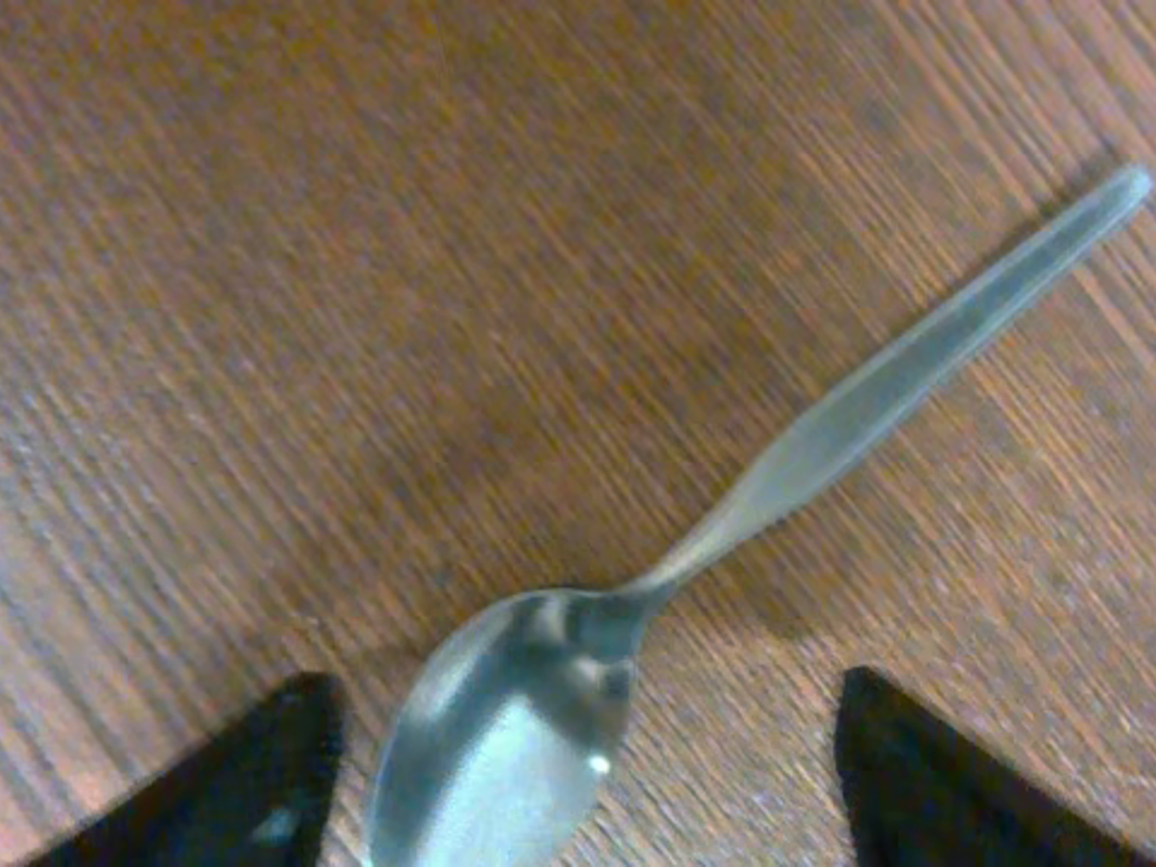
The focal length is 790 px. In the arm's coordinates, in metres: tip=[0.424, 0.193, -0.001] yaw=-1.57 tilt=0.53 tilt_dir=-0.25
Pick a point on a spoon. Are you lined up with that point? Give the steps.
Spoon: at (511, 721)
Spot straight below the gripper: (576, 697)
Error right in the image ≈ -0.008 m
Error up in the image ≈ -0.003 m
Image right, in the arm's axes = (cos(yaw), sin(yaw)) = (cos(-1.57), sin(-1.57)) = (0.001, -1.000)
Image up, in the arm's axes = (-sin(yaw), cos(yaw)) = (1.000, 0.001)
Move = error right × image right + error up × image up = -0.008 × (0.001, -1.000) + (-0.003) × (1.000, 0.001) = (-0.003, 0.008) m
New position = tip + move = (0.424, 0.193) + (-0.003, 0.008) = (0.421, 0.201) m
Distance to move = √((-0.003)² + 0.008²) = 0.009 m
Lined up (within 0.02 m)? 0.009 < 0.02, so yes
